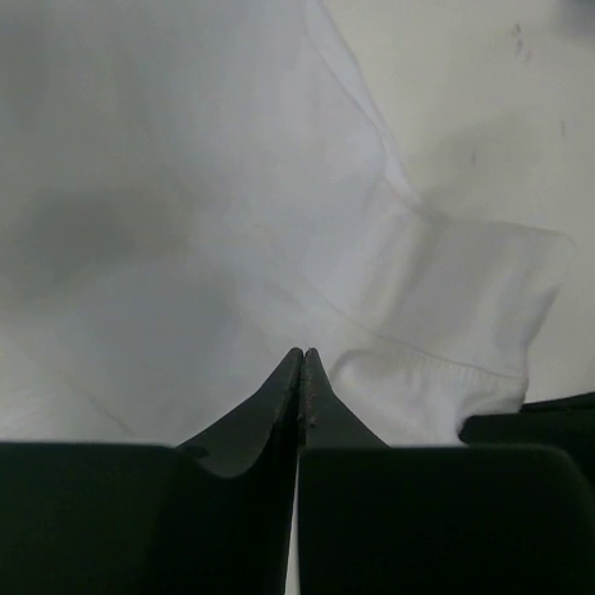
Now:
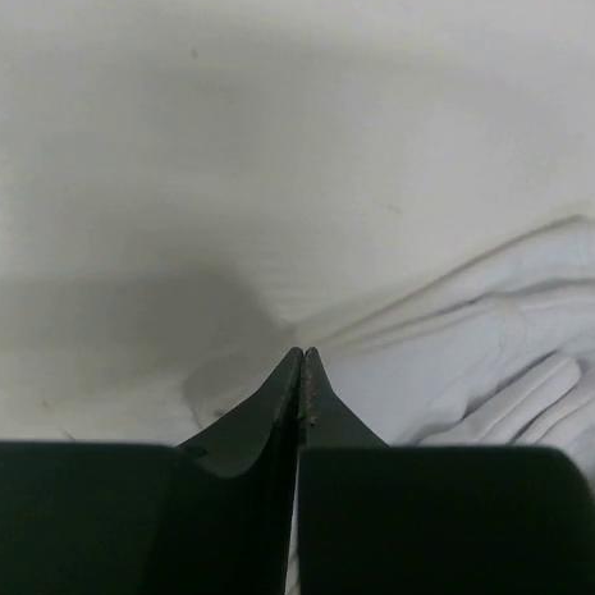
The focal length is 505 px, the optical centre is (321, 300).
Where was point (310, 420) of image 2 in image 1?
on the gripper
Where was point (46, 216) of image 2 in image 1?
out of view
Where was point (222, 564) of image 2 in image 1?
on the gripper
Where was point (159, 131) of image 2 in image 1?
out of view
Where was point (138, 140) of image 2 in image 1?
out of view
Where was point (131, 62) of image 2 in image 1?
out of view
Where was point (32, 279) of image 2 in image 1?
out of view
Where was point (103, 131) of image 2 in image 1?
out of view
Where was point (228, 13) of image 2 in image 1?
out of view
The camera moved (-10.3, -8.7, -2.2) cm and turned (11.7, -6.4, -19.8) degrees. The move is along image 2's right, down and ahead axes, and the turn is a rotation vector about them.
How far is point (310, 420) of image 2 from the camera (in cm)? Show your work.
In image 1: it moves with the camera, so can't triangulate
Estimated depth ≈ 9.1 cm
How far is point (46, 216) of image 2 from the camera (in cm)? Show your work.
In image 1: out of view, so can't triangulate
Estimated depth ≈ 12.3 cm
